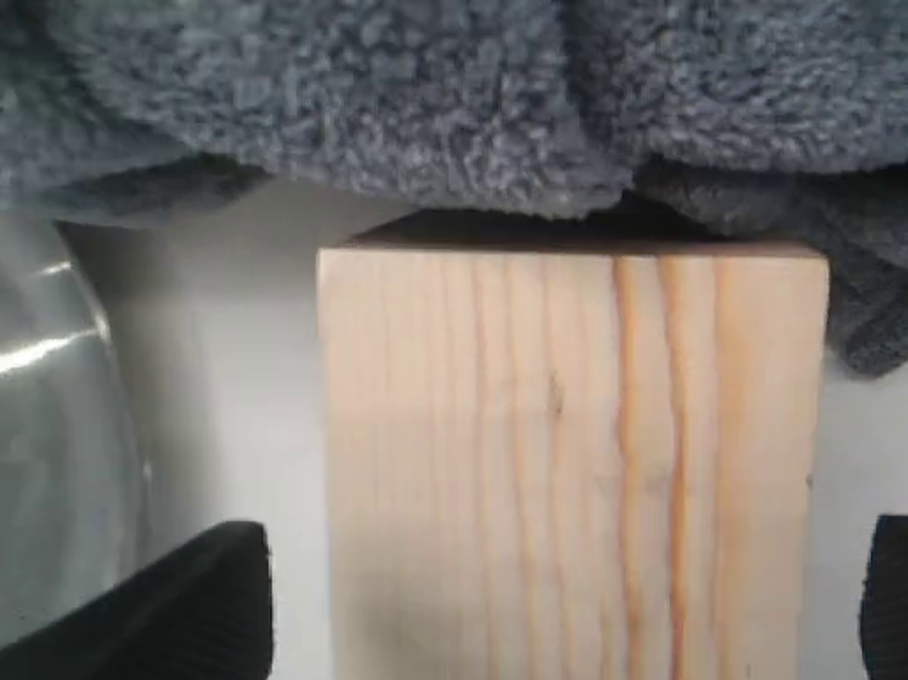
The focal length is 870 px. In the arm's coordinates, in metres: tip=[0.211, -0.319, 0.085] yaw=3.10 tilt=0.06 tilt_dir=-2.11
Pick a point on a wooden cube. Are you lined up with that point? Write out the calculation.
Wooden cube: at (575, 486)
Where the gripper would land: (568, 539)
Error right in the picture ≈ 0.001 m
Error up in the picture ≈ 0.009 m
Picture right, in the arm's axes = (cos(yaw), sin(yaw)) = (cos(3.10), sin(3.10)) = (-0.999, 0.042)
Picture up, in the arm's axes = (-sin(yaw), cos(yaw)) = (-0.042, -0.999)
Move = error right * picture right + error up * picture up = 0.001 * (-0.999, 0.042) + 0.009 * (-0.042, -0.999) = (-0.001, -0.009) m
Goal = tip + move = (0.211, -0.319) + (-0.001, -0.009) = (0.210, -0.328) m
Length of the move = sqrt((-0.001)^2 + (-0.009)^2) = 0.009 m
Lined up (within 0.02 m)? 0.009 < 0.02, so yes
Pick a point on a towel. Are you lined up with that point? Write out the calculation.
Towel: at (566, 106)
Where the gripper would land: (568, 539)
Error right in the picture ≈ -0.002 m
Error up in the picture ≈ 0.066 m
Picture right, in the arm's axes = (cos(yaw), sin(yaw)) = (cos(3.10), sin(3.10)) = (-0.999, 0.042)
Picture up, in the arm's axes = (-sin(yaw), cos(yaw)) = (-0.042, -0.999)
Move = error right * picture right + error up * picture up = -0.002 * (-0.999, 0.042) + 0.066 * (-0.042, -0.999) = (-0.001, -0.066) m
Goal = tip + move = (0.211, -0.319) + (-0.001, -0.066) = (0.210, -0.385) m
Length of the move = sqrt((-0.001)^2 + (-0.066)^2) = 0.066 m
Lined up (within 0.02 m)? 0.066 >= 0.02, so no
